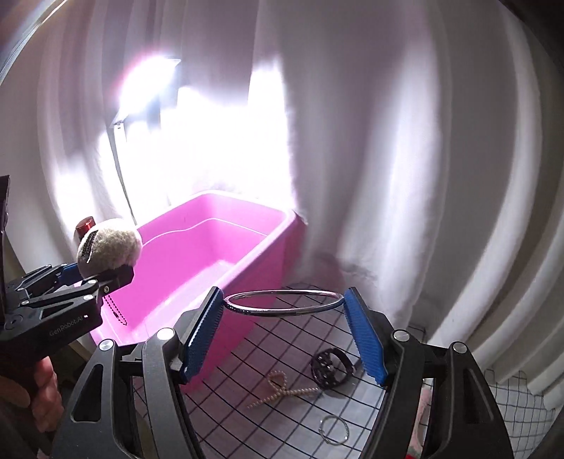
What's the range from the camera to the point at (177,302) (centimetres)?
42.9 cm

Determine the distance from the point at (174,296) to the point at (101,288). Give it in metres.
0.356 m

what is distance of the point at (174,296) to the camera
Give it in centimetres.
43.9 cm

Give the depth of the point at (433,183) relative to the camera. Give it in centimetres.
19.6 cm

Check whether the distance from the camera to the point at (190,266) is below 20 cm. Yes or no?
No

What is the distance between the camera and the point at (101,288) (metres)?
0.115 m

